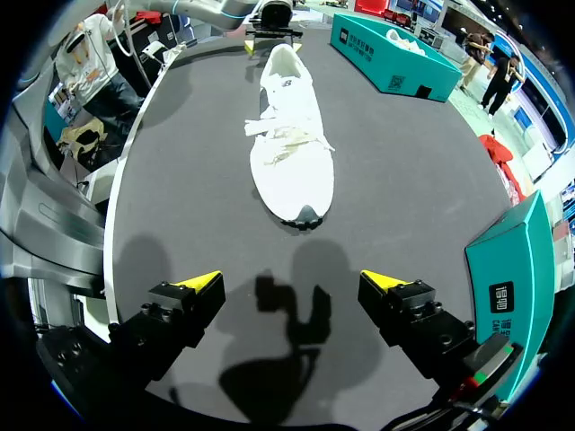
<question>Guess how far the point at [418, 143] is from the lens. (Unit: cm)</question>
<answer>The point at [418, 143] sits about 31.2 cm away.</answer>
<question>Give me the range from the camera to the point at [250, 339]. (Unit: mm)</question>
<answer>It's 188 mm away.</answer>
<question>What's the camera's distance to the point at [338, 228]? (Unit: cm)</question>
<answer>Estimated at 24.5 cm.</answer>
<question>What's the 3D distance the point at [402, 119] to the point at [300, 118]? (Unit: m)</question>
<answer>Roughly 0.284 m.</answer>
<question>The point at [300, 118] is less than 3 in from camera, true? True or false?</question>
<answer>false</answer>
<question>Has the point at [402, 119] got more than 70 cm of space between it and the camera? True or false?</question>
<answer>false</answer>
